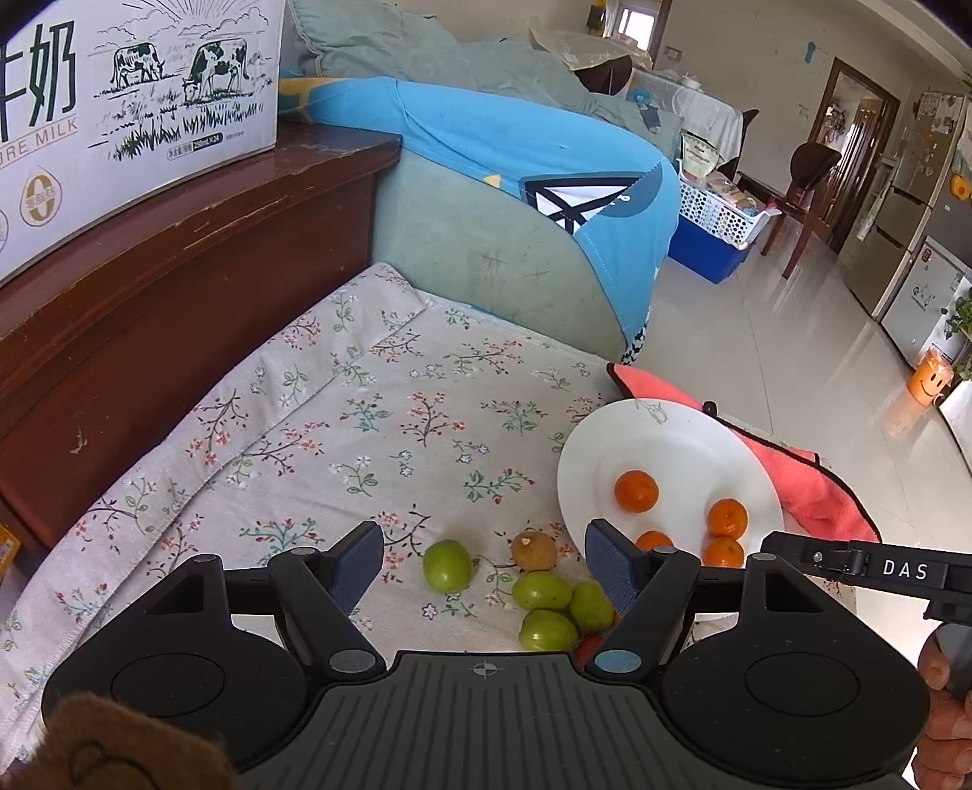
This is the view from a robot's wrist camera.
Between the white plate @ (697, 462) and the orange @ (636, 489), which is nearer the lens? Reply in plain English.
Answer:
Between the orange @ (636, 489) and the white plate @ (697, 462), the one closer to the camera is the orange.
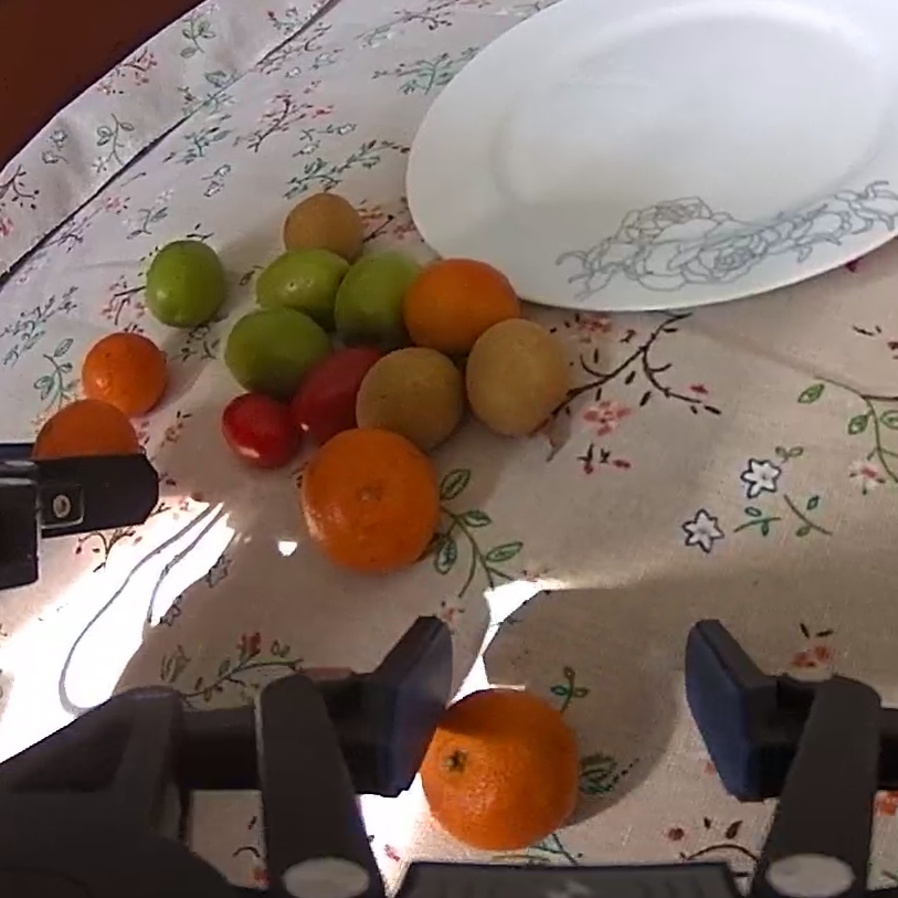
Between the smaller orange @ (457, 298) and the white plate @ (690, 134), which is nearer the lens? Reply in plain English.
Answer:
Between the white plate @ (690, 134) and the smaller orange @ (457, 298), the one closer to the camera is the smaller orange.
